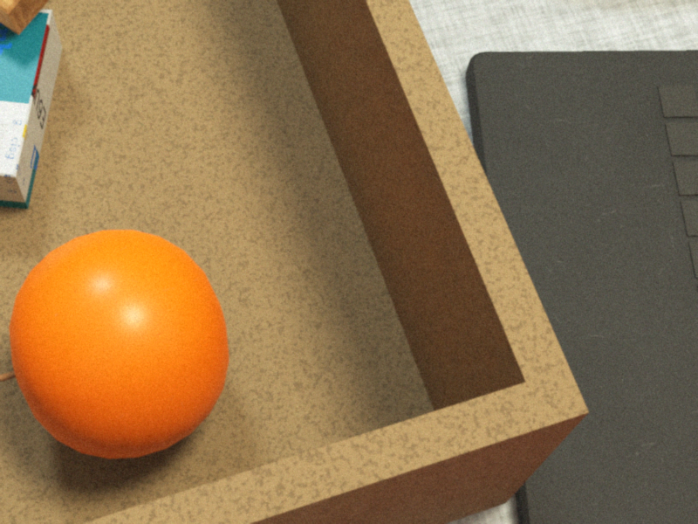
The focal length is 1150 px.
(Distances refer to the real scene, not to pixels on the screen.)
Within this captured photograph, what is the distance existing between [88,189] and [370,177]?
0.395 ft

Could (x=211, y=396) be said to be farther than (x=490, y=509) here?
No

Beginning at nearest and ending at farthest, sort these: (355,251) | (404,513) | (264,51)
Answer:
1. (404,513)
2. (355,251)
3. (264,51)

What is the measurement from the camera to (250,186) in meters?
0.484

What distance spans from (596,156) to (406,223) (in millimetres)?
120

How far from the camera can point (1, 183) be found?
45.2 cm

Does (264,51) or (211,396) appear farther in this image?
(264,51)

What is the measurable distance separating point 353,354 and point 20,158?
151 mm

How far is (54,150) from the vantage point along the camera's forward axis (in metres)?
0.483

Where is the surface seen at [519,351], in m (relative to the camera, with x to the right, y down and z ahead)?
(0.050, 0.026, 0.337)

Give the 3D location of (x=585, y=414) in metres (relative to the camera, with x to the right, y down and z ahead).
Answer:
(0.068, 0.044, 0.332)

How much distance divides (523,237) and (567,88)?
7.7cm

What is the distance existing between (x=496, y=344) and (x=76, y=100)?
0.235 metres

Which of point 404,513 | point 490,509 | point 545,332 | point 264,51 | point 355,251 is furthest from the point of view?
point 264,51

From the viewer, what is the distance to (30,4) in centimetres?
46.4

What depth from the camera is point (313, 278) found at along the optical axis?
469mm

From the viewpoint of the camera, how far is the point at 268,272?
1.536 ft

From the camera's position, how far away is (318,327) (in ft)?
1.509

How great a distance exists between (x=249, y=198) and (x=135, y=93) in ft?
0.231

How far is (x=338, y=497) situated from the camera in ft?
1.048

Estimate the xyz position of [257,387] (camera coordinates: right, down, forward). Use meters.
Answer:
(-0.035, 0.049, 0.448)

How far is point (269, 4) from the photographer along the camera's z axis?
0.522m
